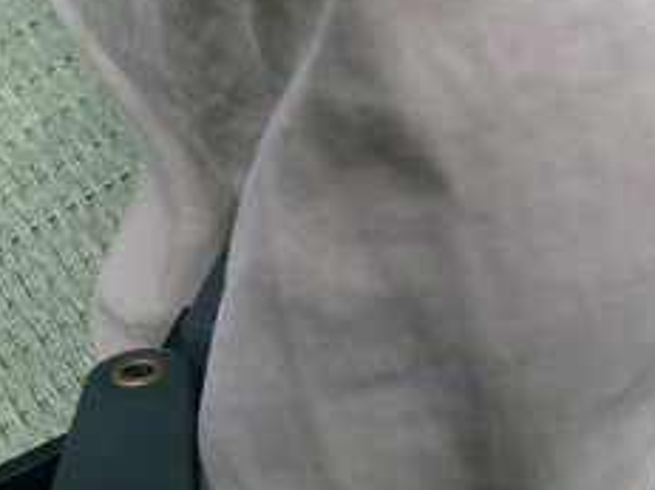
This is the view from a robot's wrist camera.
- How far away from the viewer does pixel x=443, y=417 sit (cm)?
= 6.1
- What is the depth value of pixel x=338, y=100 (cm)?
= 6.3
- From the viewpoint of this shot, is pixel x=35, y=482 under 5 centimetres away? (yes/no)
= no
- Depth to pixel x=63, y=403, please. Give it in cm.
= 29.2
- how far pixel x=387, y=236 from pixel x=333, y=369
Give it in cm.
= 1.5
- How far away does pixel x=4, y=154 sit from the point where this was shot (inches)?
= 12.8
